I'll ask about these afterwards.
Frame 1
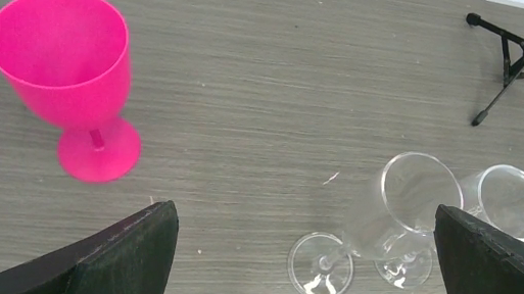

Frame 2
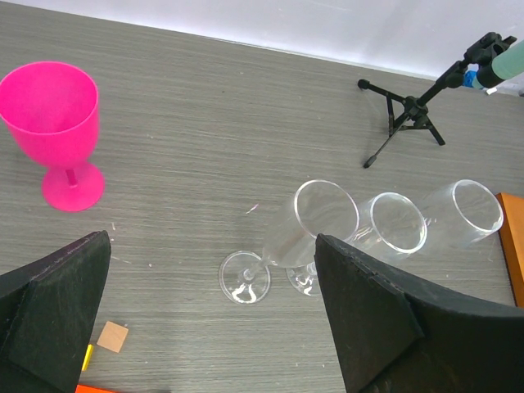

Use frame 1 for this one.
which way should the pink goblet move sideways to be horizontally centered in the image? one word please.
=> Right.
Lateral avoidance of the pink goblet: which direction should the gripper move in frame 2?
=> Right.
